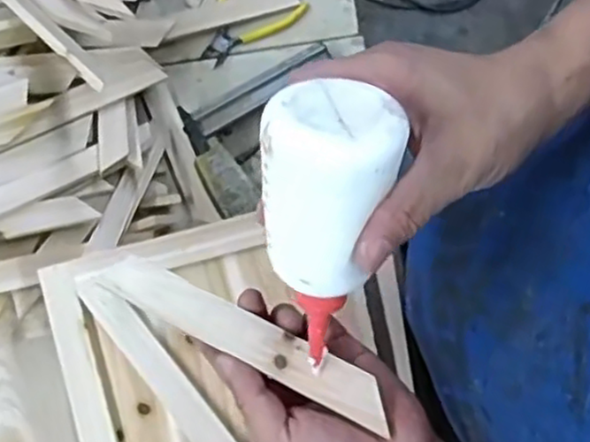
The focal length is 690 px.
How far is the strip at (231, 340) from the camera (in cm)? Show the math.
Endpoints: (103, 268), (385, 413)
Real span ~ 18.9 cm
Span in the image = sqrt((385 - 103)**2 + (413 - 268)**2) = 317 px
Distance = focal length * real span / span in the image = 690 * 18.9 / 317 = 41.1 cm
